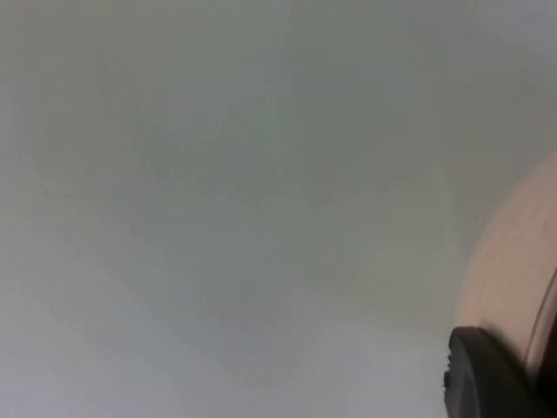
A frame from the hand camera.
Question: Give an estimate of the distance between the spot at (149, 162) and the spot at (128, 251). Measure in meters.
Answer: 0.034

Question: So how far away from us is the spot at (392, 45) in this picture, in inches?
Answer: 8.2

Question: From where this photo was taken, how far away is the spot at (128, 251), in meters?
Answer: 0.201

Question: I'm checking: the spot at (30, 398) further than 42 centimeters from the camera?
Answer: no

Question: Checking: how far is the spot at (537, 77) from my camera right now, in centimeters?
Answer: 21.9

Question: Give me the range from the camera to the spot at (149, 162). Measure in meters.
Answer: 0.199

